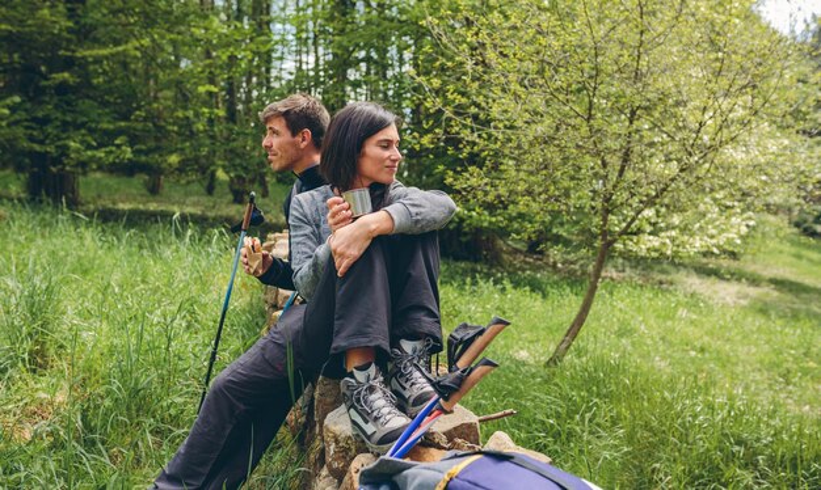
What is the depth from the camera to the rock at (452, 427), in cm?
220.1
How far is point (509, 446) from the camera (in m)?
2.198
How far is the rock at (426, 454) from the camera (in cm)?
196.6
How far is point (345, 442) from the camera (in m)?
2.182
